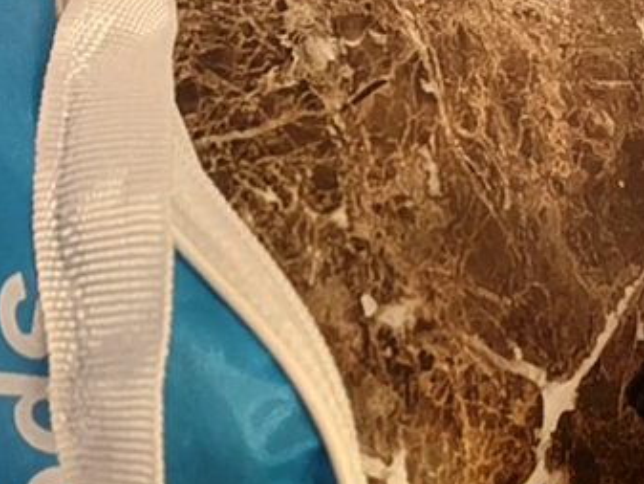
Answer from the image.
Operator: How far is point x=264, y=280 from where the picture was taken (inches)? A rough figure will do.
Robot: about 5 in
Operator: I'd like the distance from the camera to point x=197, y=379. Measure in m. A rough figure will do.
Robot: about 0.12 m
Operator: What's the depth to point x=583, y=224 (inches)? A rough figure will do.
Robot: about 9 in
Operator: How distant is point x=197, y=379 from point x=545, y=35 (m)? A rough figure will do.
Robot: about 0.21 m
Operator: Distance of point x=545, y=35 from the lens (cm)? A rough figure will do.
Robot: about 25 cm
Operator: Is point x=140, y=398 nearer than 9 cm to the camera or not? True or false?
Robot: false
